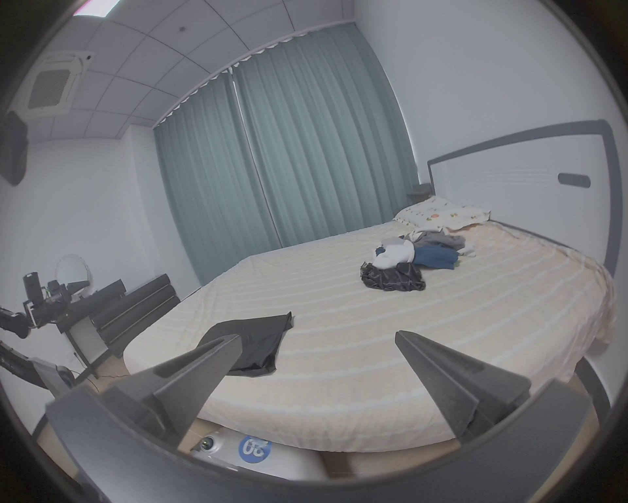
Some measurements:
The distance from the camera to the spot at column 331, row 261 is 95.8cm.
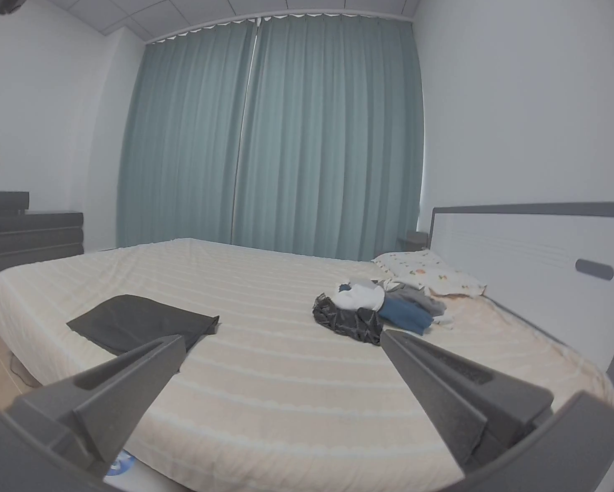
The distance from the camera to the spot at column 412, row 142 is 173.3cm.
